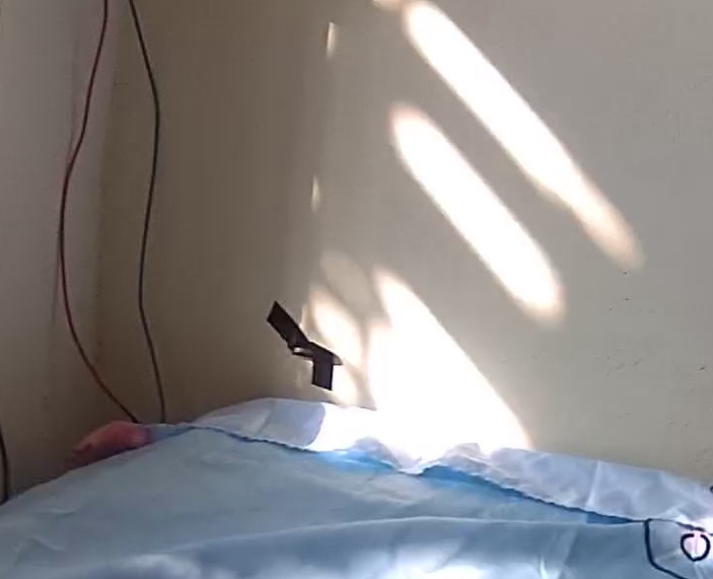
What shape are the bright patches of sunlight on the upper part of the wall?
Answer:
They are long, slanted streaks with rounded ends.
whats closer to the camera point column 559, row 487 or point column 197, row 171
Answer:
Point column 559, row 487.
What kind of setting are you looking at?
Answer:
A sunlit corner of a room
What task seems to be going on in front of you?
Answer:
Unclear; perhaps handling or spreading a cloth
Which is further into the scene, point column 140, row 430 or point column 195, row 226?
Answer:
Point column 195, row 226.
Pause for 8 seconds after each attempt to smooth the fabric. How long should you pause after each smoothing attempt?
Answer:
8 seconds
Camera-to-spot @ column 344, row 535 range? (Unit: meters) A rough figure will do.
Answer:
Approximately 0.37 meters.
